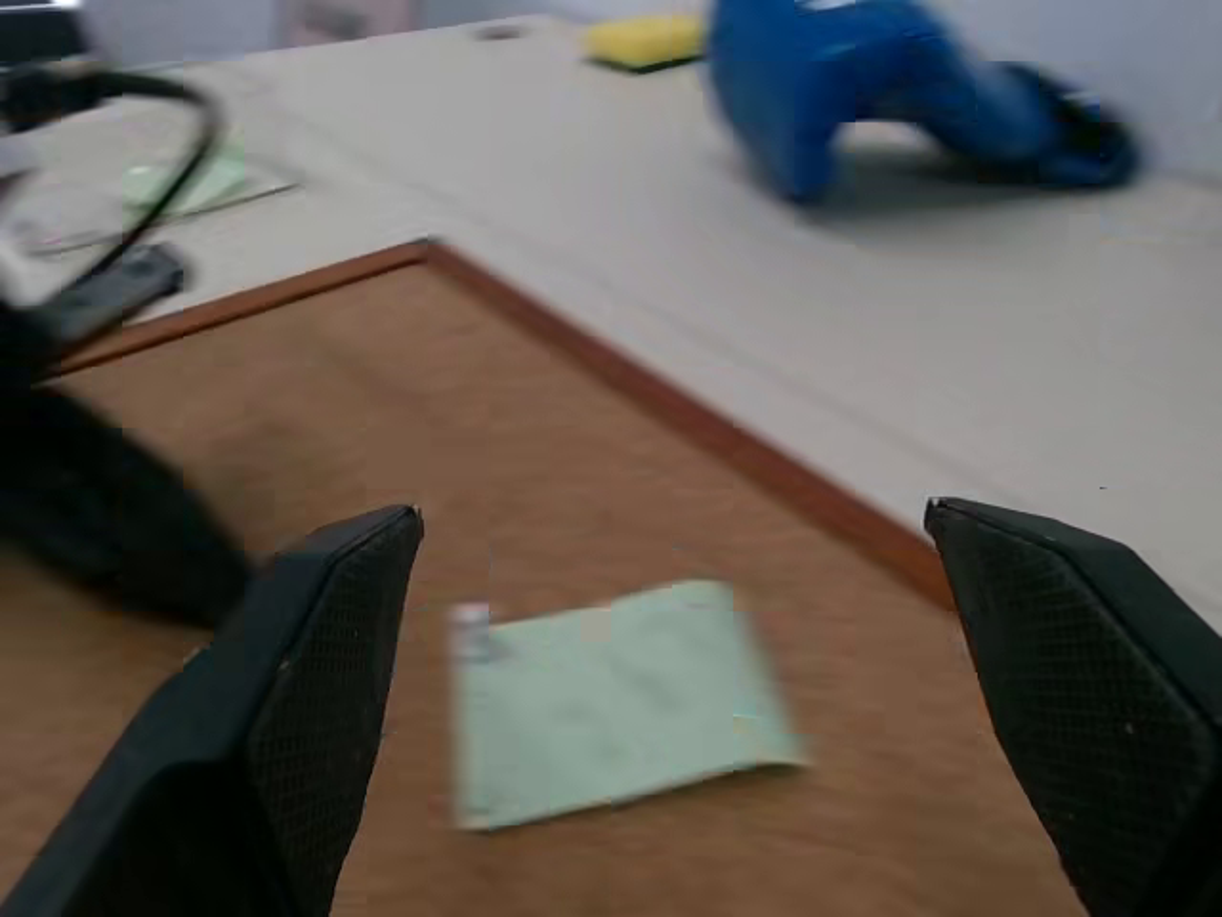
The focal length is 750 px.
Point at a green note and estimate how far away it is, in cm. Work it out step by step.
Position in the image: (638, 696)
Opposite edges: (458, 732), (766, 669)
Size in pixels = √((766 - 458)² + (732 - 669)²) = 314 px
Actual size ≈ 7.2 cm
Depth = focal length · actual size / size in pixels = 750 · 7.2 / 314 = 17.2 cm
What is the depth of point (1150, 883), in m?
0.06
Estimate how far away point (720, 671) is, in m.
0.18
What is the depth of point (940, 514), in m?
0.10
